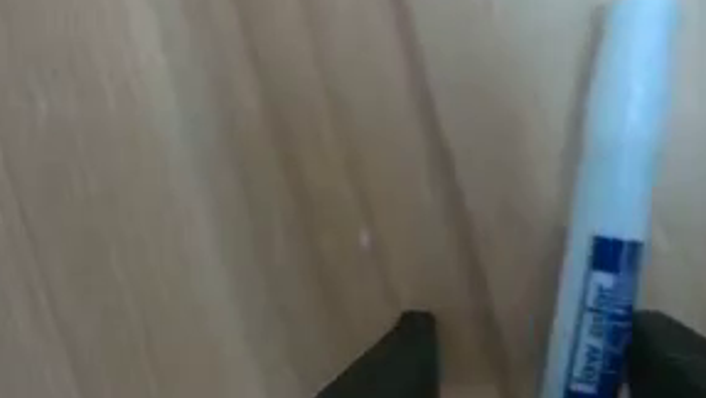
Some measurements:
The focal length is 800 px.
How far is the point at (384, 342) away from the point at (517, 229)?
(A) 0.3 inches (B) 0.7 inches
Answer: B
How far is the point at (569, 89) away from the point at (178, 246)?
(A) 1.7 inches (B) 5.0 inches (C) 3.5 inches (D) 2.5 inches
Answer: A
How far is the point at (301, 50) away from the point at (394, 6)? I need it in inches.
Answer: 0.4 inches
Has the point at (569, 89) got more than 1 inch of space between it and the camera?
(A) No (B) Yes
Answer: B
